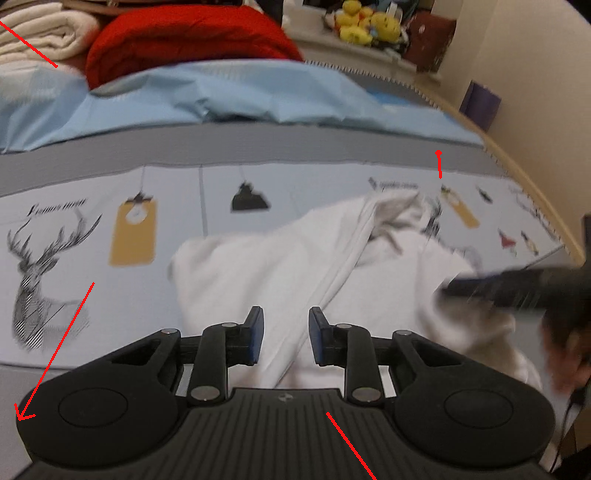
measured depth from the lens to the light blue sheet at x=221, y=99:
49.7 centimeters
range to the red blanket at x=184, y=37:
42.0 centimeters
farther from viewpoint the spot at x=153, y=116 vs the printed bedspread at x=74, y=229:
the spot at x=153, y=116
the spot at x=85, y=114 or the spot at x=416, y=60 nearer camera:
the spot at x=85, y=114
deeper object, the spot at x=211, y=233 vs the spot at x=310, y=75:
the spot at x=310, y=75
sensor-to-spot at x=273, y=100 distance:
53.6 centimeters
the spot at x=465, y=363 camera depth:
6.5 centimeters
